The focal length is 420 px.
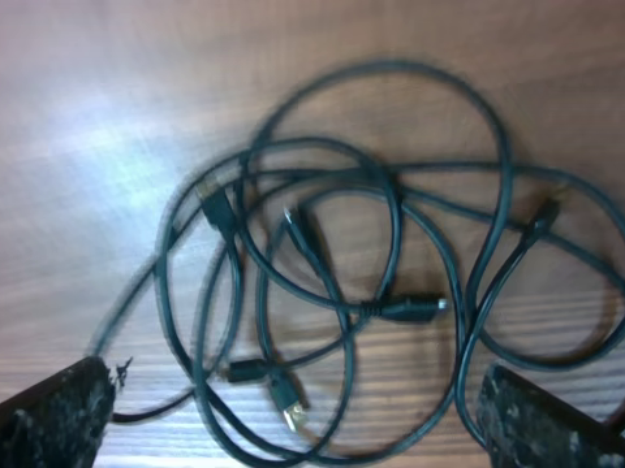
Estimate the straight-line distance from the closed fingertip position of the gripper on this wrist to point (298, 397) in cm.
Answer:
17.9

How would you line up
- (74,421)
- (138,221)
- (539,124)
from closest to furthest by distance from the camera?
(74,421)
(539,124)
(138,221)

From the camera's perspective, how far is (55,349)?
10.78 inches

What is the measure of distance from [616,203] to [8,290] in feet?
1.247

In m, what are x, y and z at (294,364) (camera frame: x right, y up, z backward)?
(-0.011, -0.081, -0.260)

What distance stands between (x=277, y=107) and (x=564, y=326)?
0.692ft

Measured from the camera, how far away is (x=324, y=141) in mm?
251

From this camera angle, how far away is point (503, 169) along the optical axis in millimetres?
244

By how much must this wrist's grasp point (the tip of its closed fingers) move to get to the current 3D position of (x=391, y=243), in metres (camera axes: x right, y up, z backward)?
(0.050, 0.028, -0.154)

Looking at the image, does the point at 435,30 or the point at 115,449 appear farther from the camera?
the point at 115,449

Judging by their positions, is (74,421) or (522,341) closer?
(74,421)

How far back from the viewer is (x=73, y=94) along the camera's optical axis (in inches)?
10.34

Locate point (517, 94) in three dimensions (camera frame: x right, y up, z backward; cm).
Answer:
(11.6, 7.9, -24.1)

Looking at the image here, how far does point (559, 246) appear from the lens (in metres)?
0.244

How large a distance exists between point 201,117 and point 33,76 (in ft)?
0.381

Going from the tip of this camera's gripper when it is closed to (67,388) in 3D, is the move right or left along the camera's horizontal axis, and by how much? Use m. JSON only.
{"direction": "left", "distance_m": 0.042}

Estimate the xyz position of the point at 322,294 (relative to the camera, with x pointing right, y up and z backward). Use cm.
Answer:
(0.6, -3.7, -25.7)

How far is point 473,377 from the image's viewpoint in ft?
0.829

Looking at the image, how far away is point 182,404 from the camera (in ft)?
0.881

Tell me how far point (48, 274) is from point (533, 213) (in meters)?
0.303

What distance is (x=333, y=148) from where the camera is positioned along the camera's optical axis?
0.251m

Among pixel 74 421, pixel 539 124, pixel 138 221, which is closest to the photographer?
pixel 74 421

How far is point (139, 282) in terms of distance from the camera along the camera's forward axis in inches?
10.47

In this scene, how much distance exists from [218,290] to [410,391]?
13.3 centimetres

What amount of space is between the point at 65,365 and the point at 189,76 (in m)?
0.206

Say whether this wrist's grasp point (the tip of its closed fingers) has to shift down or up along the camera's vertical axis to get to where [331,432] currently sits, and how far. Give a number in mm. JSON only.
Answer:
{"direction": "down", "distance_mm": 89}

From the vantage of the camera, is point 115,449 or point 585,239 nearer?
point 585,239
